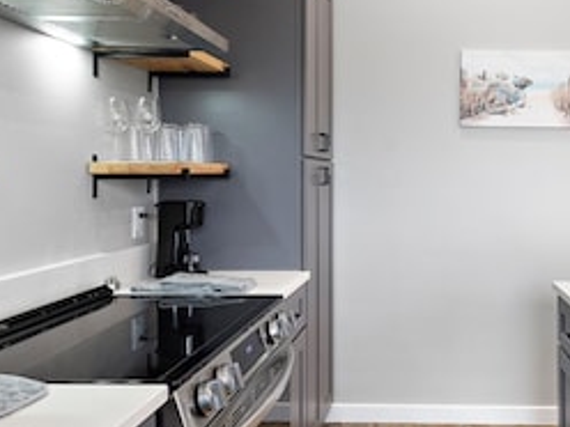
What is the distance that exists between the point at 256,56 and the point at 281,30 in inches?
6.1

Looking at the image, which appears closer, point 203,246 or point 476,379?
point 203,246

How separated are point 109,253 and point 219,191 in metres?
0.56

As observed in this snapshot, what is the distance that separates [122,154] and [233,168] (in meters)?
0.52

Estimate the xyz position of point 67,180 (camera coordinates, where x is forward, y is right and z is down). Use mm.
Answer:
(2296, -674, -119)

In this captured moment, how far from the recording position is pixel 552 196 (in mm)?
3337

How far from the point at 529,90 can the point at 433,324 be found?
1.40 meters

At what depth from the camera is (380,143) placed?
139 inches

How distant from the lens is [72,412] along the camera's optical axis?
121 centimetres

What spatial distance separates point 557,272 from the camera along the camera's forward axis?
3.34 m

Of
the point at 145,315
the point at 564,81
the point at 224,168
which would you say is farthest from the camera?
the point at 564,81

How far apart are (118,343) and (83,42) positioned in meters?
1.12

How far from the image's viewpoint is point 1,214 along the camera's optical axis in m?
1.98

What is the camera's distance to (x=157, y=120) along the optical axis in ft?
8.59

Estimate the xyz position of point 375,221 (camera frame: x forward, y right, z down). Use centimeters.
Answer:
(355, 52, 4)

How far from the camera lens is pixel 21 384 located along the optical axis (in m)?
1.31

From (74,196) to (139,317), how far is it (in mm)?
571

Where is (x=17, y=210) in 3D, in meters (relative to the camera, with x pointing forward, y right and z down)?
(2.05, -0.73, -0.02)

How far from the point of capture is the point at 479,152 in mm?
3415

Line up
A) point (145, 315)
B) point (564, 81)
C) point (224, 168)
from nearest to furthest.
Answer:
point (145, 315), point (224, 168), point (564, 81)

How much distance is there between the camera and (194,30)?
2.16 metres

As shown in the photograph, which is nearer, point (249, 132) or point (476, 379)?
point (249, 132)

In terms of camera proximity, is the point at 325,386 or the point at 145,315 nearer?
the point at 145,315
